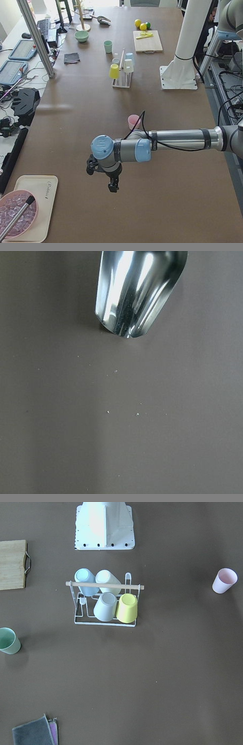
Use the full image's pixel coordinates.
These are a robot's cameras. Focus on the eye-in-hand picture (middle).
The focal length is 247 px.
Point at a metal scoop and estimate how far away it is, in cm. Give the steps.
Location: (138, 291)
Opposite edges: (96, 288), (170, 295)
Size in pixels = √((170 - 96)² + (295 - 288)²) = 74 px
Physical size ≈ 8.7 cm
Distance = focal length × physical size / size in pixels = 247 × 8.7 / 74 = 29.0 cm
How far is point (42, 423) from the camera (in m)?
0.326
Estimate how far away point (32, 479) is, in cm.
32.9
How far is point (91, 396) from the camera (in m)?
0.326
